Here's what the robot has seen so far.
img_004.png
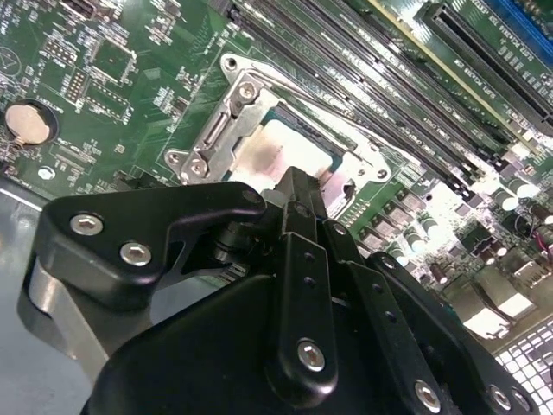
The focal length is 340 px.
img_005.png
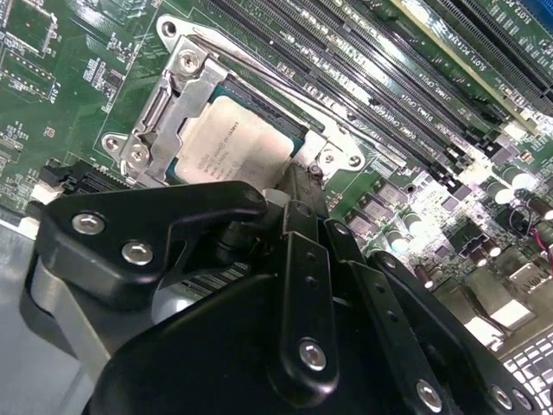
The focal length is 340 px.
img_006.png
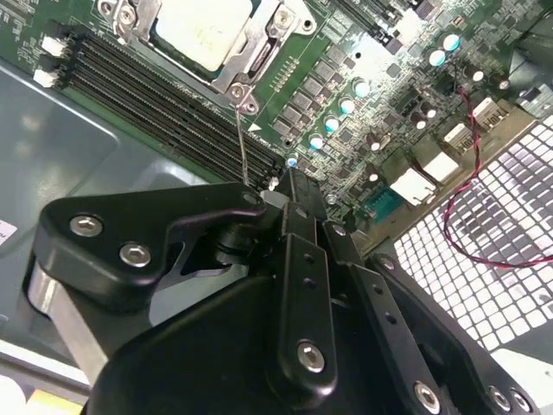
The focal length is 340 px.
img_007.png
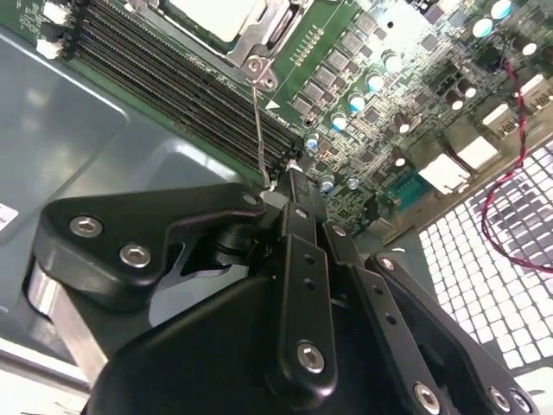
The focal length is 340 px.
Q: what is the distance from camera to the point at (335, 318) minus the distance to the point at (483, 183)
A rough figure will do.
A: -9 cm
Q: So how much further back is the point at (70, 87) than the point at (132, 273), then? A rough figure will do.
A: 13 cm
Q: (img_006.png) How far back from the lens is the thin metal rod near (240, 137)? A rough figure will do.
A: 22 cm
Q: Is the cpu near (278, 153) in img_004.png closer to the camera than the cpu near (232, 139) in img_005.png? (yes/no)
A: no
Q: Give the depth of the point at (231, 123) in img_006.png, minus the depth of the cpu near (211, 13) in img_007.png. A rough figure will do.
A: 5 cm
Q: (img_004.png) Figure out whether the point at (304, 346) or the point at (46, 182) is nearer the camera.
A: the point at (304, 346)
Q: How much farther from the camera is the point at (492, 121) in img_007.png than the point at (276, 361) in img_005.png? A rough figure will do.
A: 12 cm
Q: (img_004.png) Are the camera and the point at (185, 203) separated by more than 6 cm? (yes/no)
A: yes
